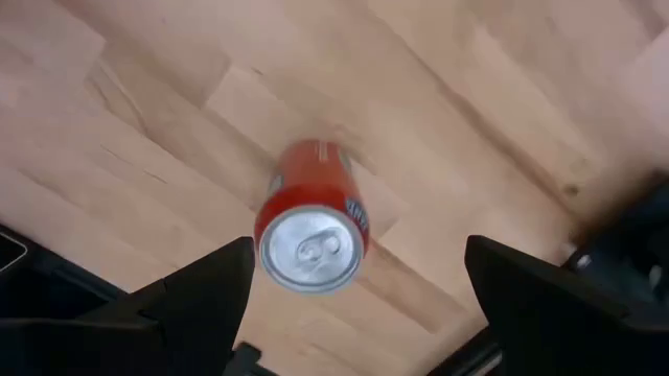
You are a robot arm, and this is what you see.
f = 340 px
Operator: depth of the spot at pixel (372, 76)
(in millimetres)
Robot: around 257mm
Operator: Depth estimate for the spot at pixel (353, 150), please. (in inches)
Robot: around 11.0in
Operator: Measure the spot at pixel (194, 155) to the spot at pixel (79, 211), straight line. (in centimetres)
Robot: around 11.8cm
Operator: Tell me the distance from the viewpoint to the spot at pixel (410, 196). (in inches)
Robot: around 11.6in
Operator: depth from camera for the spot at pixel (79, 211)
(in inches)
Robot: around 11.5in
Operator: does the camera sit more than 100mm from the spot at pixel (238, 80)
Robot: yep
